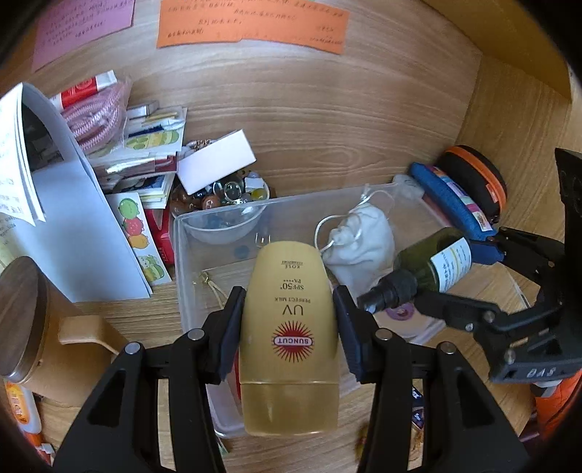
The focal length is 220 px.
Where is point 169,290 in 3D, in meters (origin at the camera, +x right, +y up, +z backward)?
(-0.122, -0.054, -0.196)

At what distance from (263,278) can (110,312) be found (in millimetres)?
186

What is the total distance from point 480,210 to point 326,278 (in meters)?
0.34

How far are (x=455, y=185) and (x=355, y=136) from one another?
0.661 feet

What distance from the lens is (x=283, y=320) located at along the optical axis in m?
0.09

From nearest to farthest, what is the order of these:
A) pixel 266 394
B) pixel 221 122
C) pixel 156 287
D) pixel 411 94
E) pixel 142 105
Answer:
pixel 266 394 < pixel 142 105 < pixel 156 287 < pixel 221 122 < pixel 411 94

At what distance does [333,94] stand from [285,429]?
1.024ft

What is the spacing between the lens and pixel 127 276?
0.16m

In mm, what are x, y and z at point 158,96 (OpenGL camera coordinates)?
(-140, 147, -171)

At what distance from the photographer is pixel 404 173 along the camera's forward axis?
14.78 inches

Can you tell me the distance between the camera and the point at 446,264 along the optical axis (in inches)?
4.40

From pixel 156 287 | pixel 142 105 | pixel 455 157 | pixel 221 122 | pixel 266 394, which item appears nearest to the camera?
pixel 266 394

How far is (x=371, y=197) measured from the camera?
230mm

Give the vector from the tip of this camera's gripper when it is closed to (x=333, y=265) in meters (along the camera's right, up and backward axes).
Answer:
(0.039, 0.008, -0.073)

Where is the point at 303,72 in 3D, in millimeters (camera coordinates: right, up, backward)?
(14, 188, -207)

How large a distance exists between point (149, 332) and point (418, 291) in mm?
218

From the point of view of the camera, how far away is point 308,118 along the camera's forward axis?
0.25 m

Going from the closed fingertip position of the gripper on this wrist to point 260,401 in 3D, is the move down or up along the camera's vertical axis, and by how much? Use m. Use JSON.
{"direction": "down", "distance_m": 0.032}

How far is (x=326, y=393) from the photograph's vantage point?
0.256 ft

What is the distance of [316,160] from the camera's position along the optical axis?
301 millimetres

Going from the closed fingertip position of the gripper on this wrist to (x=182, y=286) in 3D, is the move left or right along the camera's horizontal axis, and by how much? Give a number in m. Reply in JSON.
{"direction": "left", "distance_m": 0.068}

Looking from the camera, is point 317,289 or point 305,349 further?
point 317,289

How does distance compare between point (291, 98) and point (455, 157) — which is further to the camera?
point (455, 157)

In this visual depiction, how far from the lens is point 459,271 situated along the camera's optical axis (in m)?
0.12

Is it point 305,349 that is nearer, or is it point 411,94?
point 305,349

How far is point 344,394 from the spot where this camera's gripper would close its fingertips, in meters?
0.11

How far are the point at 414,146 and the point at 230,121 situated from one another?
31.3 cm
